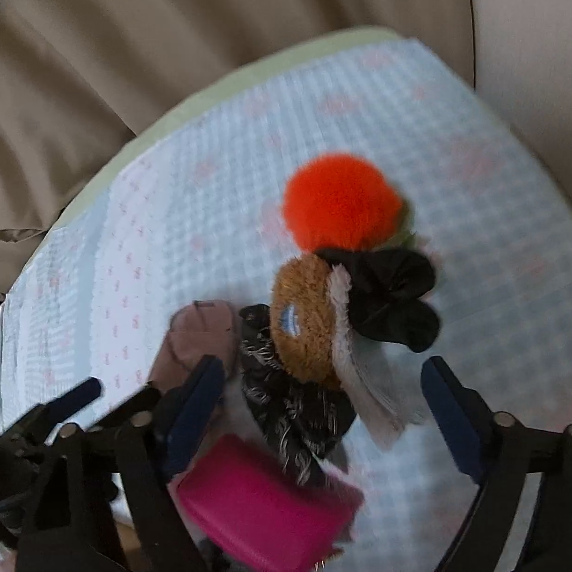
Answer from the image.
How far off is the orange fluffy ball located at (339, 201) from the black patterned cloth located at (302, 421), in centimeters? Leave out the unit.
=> 13.1
